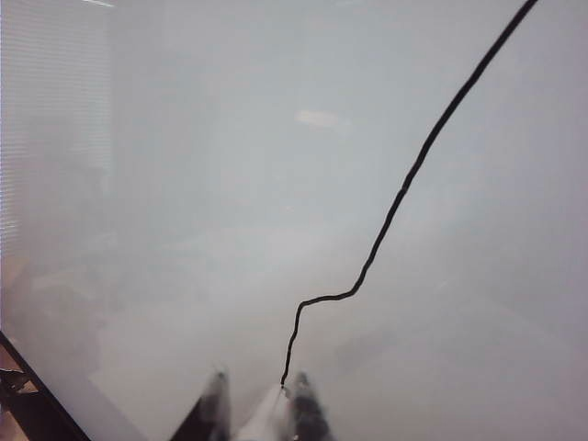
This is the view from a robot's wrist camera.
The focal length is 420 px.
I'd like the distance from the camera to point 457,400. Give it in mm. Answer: approximately 245 millimeters
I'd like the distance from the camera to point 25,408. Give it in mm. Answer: approximately 469 millimeters
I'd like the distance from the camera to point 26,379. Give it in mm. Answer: approximately 512 millimeters
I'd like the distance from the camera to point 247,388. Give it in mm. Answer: approximately 330 millimeters
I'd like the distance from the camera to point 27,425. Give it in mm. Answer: approximately 445 millimeters
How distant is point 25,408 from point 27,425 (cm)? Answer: approximately 3.1 centimeters
